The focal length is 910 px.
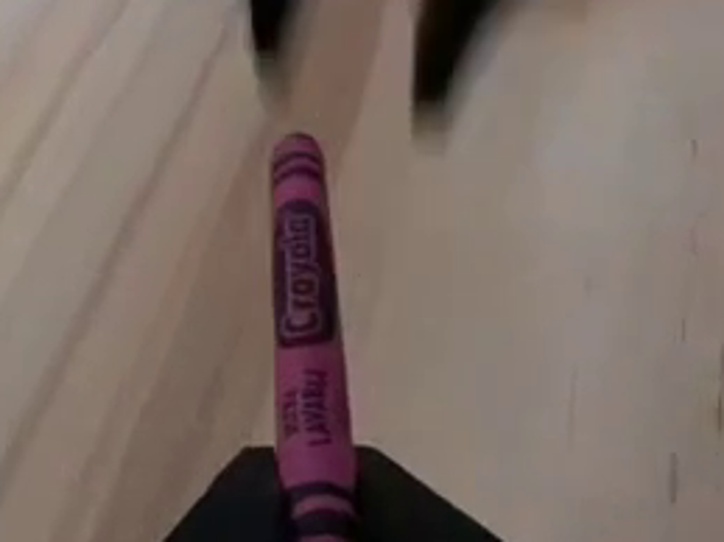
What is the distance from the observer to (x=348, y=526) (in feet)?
0.289

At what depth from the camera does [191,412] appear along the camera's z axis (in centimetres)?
20.7

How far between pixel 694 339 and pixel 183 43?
179 millimetres

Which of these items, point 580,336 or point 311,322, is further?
point 580,336

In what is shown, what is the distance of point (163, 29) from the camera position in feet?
0.994

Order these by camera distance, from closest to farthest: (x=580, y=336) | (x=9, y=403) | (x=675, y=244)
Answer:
(x=9, y=403)
(x=580, y=336)
(x=675, y=244)

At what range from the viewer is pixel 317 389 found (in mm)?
99

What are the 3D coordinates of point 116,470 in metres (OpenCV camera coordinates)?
(-0.055, 0.045, 0.195)

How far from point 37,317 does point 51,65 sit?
0.104m

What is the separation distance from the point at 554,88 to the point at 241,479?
0.228 metres

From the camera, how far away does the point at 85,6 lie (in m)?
0.309

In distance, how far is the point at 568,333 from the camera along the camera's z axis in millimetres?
232

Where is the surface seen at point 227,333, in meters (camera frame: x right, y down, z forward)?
(-0.034, 0.016, 0.222)

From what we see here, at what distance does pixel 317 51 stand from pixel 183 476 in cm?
15.8

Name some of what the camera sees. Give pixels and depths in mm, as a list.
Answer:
- magenta crayon [303, 331]: 106 mm

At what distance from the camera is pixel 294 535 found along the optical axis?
8.7 centimetres

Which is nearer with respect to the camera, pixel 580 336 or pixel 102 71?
pixel 580 336

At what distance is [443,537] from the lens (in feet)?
0.264
